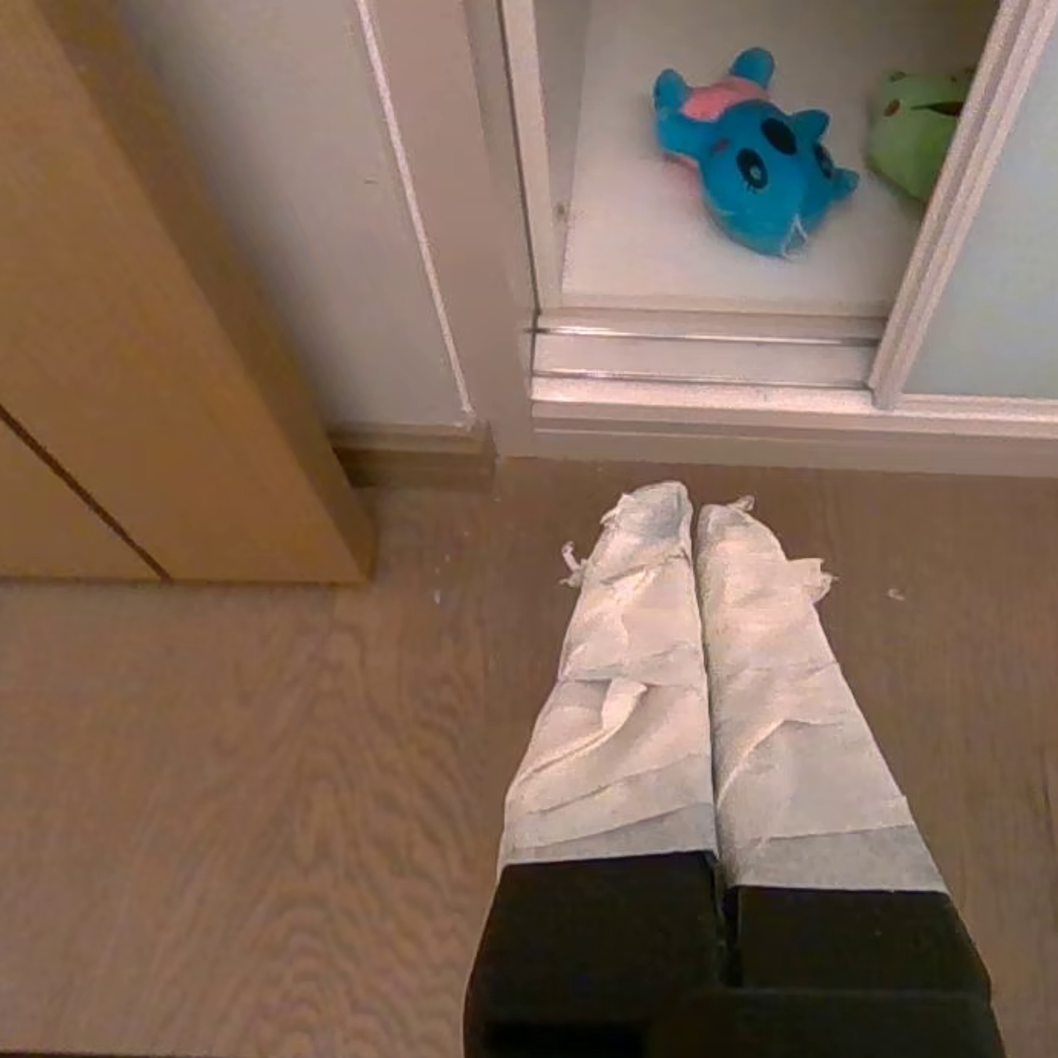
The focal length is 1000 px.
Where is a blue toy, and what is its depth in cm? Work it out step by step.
Location: (775, 181)
Opposite edges: (710, 84), (815, 228)
Apparent size = √((815 - 710)² + (228 - 84)²) = 178 px
True size ≈ 15.0 cm
Distance = focal length · true size / apparent size = 1000 · 15.0 / 178 = 84.3 cm
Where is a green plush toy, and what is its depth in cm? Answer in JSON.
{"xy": [917, 101], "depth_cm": 79.7}
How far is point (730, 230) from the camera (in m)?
0.849
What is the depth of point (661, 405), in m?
0.792
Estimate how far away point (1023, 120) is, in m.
0.543
